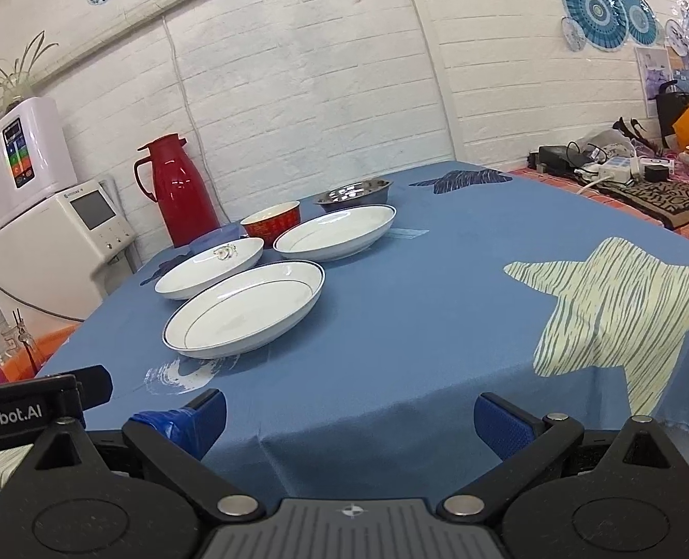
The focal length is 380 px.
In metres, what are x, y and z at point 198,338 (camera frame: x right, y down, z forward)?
(-0.152, 0.060, 0.379)

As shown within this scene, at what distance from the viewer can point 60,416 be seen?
0.093 m

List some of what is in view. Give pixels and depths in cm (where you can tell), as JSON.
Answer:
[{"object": "red thermos jug", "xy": [176, 190], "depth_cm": 89.9}, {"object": "cluttered side table", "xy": [639, 174], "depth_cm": 73.9}, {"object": "red bowl", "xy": [272, 222], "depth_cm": 61.5}, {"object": "steel bowl", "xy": [355, 191]}]

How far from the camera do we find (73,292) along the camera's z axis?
82.7 cm

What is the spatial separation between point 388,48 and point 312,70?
219 millimetres

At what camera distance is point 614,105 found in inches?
39.47

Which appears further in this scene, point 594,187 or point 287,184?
point 287,184

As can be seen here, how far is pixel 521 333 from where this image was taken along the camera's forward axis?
255 millimetres

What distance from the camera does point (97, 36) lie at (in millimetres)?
782

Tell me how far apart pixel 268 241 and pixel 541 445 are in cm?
59.8

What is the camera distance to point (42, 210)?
73.5 cm

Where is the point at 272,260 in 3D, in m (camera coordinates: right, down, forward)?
(-0.109, -0.030, 0.585)

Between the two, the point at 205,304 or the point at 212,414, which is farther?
the point at 205,304

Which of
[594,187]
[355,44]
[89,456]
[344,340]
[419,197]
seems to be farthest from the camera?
[355,44]

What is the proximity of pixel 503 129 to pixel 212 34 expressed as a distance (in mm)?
874

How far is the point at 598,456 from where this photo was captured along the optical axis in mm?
70

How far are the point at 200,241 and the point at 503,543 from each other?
939 millimetres

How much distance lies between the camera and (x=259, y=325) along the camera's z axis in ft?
1.225
